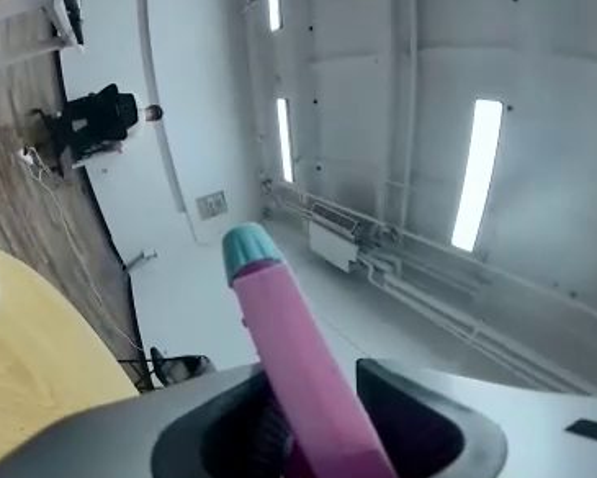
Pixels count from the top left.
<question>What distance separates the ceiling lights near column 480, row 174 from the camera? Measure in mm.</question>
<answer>Approx. 1620 mm.</answer>
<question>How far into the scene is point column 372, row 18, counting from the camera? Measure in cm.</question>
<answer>Approx. 238 cm.</answer>
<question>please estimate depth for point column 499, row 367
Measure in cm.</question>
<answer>Approx. 215 cm.</answer>
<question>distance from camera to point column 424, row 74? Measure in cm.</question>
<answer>Approx. 232 cm.</answer>
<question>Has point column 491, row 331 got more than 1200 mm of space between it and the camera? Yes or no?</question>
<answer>Yes.</answer>
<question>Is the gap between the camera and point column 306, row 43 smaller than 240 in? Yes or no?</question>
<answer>Yes.</answer>
